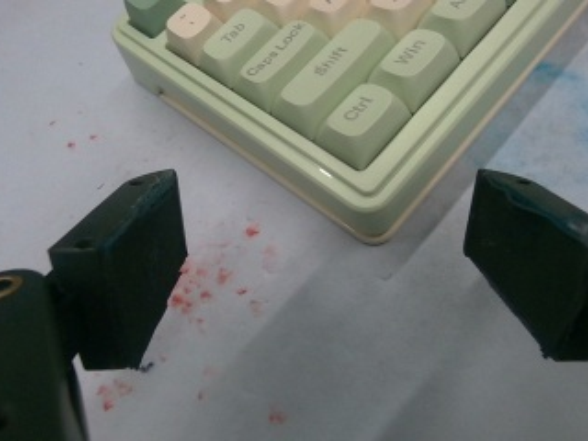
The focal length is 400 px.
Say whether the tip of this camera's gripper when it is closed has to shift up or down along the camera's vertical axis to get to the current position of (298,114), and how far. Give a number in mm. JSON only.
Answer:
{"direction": "up", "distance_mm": 26}

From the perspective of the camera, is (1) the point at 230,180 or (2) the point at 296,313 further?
(1) the point at 230,180

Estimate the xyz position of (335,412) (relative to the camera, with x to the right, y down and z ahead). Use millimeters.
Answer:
(11, 51, 105)

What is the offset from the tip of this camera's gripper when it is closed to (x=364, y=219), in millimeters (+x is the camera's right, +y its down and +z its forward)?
(12, 4, 2)

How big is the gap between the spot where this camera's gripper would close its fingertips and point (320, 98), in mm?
31

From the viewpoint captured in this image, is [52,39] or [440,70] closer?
[440,70]

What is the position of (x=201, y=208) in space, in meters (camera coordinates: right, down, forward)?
(-0.034, -0.004, 0.149)

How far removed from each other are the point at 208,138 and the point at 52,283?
10.0 cm

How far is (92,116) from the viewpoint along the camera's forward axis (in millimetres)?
193

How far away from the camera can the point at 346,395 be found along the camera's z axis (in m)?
0.106

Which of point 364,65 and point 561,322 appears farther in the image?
point 364,65

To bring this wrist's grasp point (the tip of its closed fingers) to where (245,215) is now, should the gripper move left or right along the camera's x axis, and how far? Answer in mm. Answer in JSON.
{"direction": "left", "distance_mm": 25}

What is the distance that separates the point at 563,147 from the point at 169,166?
13.9 centimetres

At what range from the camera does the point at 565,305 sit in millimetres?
73

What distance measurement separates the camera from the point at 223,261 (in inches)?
5.33

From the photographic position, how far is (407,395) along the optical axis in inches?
4.00

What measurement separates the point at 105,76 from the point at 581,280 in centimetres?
21.6

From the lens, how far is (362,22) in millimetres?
121

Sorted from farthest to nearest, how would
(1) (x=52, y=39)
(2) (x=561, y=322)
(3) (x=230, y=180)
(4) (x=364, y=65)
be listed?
(1) (x=52, y=39)
(3) (x=230, y=180)
(4) (x=364, y=65)
(2) (x=561, y=322)

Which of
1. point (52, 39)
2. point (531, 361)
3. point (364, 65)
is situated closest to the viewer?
point (531, 361)

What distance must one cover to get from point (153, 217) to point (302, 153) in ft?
0.156

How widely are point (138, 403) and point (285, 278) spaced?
0.059 m

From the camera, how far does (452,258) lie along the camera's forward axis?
113 mm

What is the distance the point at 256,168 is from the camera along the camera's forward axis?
14.9cm

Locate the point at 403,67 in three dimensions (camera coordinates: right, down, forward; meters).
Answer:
(0.031, -0.043, 0.110)

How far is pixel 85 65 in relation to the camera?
21.4 cm
